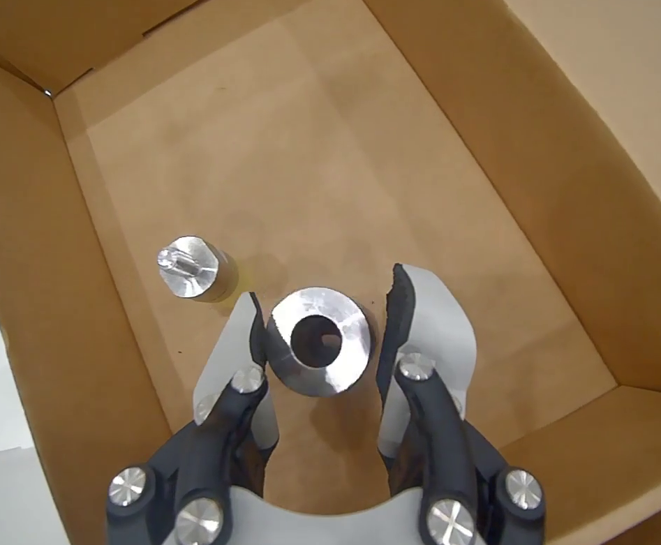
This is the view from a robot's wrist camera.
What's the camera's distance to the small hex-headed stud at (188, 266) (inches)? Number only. 5.2
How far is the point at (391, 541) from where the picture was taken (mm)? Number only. 52
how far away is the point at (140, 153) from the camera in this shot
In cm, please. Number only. 20.2
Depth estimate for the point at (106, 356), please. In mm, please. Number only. 156
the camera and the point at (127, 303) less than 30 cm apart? yes
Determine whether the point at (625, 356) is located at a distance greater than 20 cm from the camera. no
